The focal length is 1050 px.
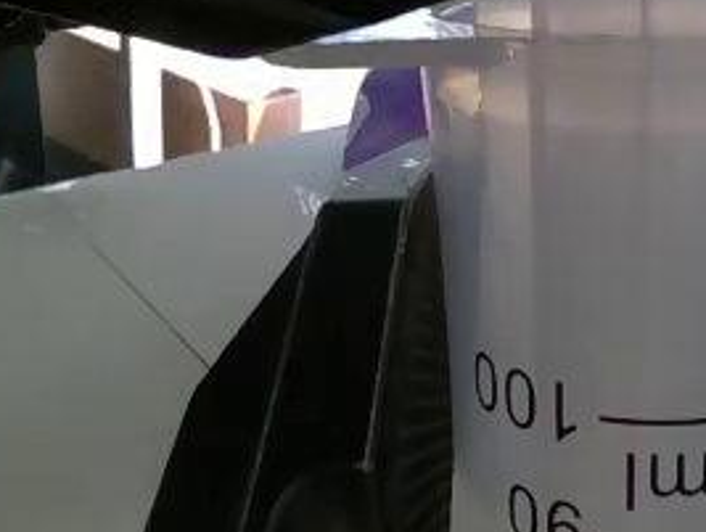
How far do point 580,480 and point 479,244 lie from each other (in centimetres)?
2.0

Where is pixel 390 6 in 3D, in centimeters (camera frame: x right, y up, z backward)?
(0.2, 1.6, -6.4)

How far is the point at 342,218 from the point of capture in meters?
0.083

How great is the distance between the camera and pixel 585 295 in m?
0.077

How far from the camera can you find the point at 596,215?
75mm

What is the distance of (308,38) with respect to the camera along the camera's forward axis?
2.65 inches

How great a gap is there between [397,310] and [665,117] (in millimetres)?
23

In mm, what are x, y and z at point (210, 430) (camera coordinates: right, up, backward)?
(-9, -10, -68)

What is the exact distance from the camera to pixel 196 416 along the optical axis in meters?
0.069

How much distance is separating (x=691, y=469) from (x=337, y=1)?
4.5 centimetres

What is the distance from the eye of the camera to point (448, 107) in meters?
0.082

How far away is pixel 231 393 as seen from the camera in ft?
0.228

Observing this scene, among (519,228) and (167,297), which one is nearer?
(519,228)

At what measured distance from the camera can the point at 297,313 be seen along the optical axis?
7.4 centimetres

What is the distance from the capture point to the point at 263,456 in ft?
0.213

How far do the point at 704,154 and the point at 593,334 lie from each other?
0.052 feet

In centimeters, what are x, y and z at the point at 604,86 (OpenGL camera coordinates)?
(1.8, 1.3, -7.2)

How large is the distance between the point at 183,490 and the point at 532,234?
3.1cm
